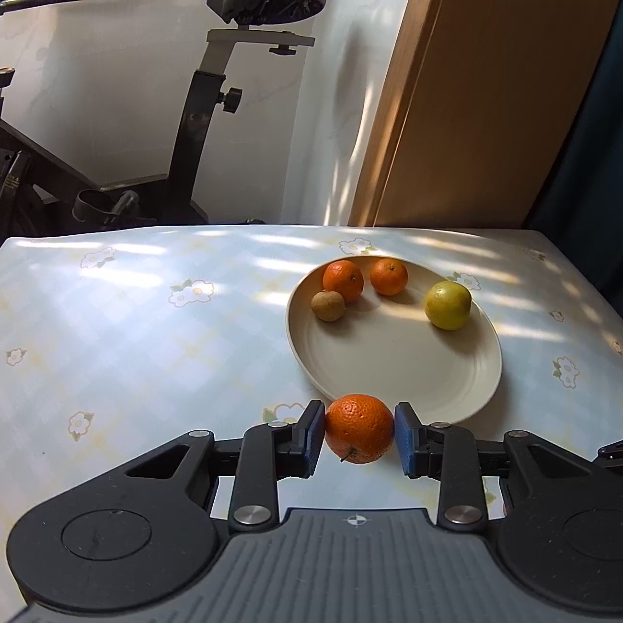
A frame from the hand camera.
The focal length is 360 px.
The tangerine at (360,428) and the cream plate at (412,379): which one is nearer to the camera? That's the tangerine.
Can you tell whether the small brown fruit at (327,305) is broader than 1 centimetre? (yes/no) yes
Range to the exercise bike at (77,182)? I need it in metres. Close to 0.527 metres.
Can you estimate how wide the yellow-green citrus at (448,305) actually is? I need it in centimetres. I'd put it at 4.6 centimetres.
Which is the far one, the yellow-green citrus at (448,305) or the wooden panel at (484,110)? The wooden panel is the more distant one.
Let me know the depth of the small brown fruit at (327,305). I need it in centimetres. It's about 31.1 centimetres away.
